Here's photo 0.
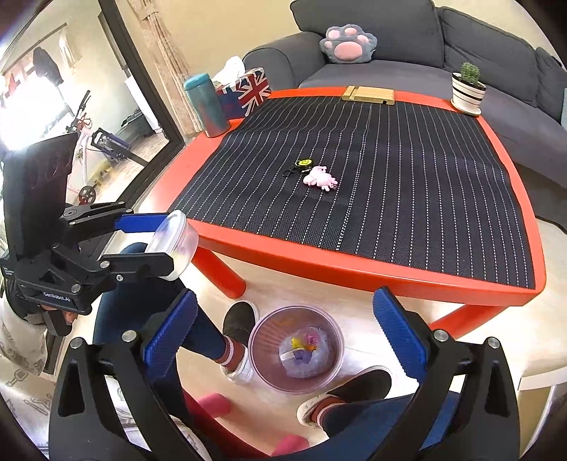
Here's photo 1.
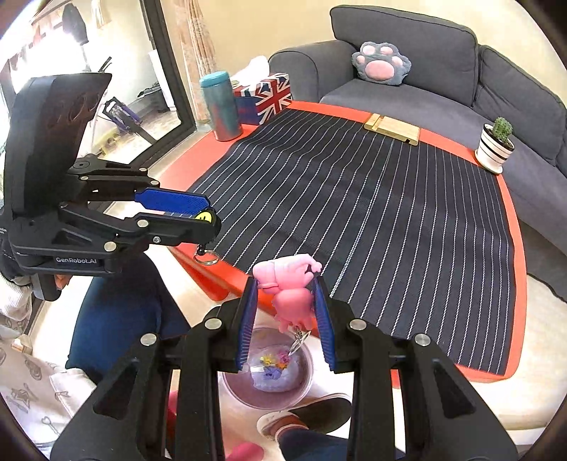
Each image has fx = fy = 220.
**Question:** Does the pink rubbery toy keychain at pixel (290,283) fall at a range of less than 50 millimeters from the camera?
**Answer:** nope

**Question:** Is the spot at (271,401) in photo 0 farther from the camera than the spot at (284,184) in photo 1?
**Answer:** yep

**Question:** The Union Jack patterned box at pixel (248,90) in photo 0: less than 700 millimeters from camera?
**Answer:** yep

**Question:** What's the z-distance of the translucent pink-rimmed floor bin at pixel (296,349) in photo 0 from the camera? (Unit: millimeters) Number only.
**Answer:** 557

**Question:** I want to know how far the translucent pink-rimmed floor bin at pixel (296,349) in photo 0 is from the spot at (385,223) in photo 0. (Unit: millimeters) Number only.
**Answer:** 483

